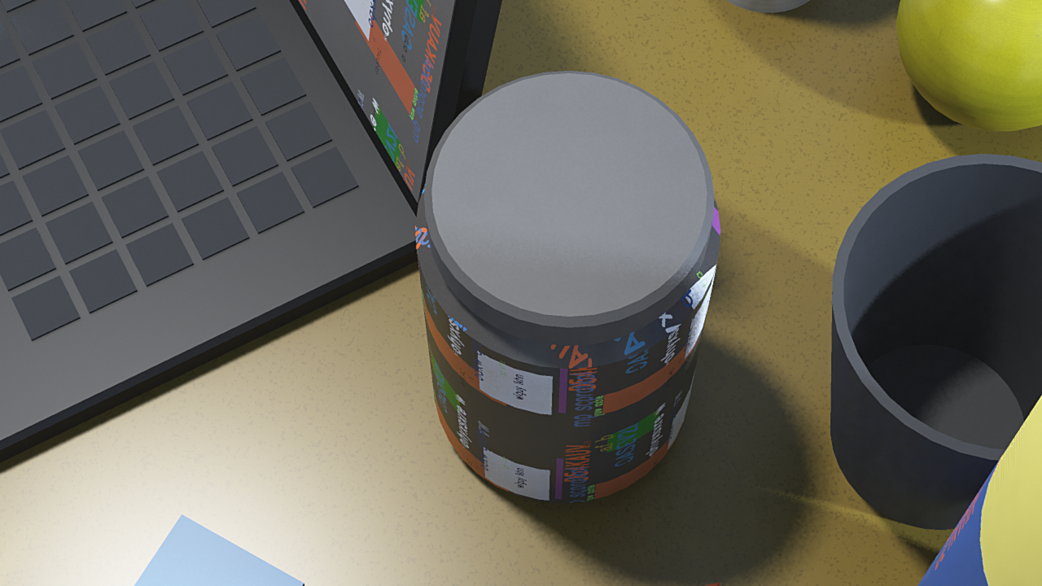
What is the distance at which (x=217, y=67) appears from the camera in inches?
24.44

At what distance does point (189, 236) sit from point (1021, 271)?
0.25 meters

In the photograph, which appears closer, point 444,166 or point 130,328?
point 444,166

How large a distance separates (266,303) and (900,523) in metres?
0.20

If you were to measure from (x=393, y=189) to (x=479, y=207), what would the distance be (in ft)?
0.45

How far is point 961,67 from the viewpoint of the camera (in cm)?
58.0

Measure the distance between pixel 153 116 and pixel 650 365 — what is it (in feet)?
0.69

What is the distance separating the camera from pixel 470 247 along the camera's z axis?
18.25 inches

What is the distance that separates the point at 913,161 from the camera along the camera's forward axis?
62.0 centimetres

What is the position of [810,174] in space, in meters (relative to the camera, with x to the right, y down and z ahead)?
(0.094, -0.038, 0.618)

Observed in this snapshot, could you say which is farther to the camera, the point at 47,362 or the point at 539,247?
the point at 47,362

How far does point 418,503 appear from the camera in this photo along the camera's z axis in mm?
571

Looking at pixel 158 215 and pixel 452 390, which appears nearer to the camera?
pixel 452 390

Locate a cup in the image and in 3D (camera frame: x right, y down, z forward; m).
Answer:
(937, 334), at (0.127, 0.013, 0.583)

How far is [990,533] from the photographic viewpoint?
401 mm

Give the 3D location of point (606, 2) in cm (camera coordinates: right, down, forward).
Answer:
(2.9, -9.8, 64.6)

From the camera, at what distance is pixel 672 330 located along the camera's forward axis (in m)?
0.48

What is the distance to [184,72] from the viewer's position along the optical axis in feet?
2.03
